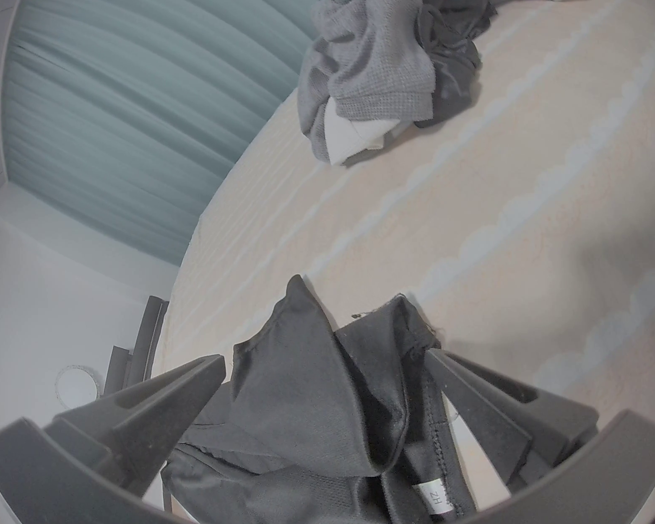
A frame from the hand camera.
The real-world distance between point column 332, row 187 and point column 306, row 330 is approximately 15.9 cm.
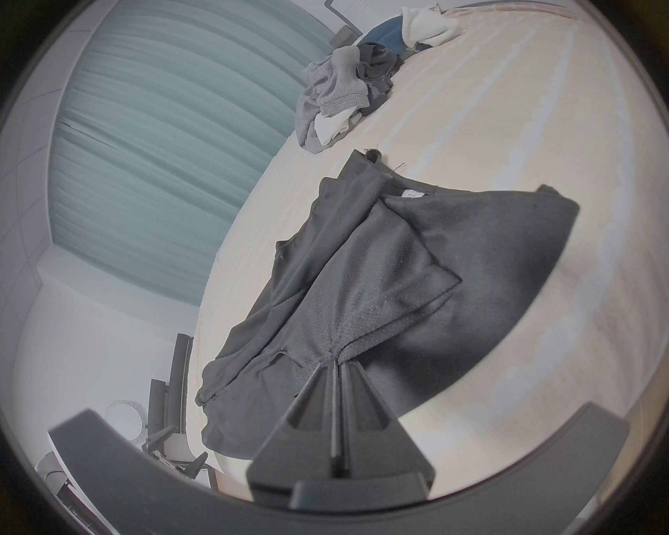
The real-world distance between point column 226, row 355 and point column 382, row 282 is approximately 33.0 cm.
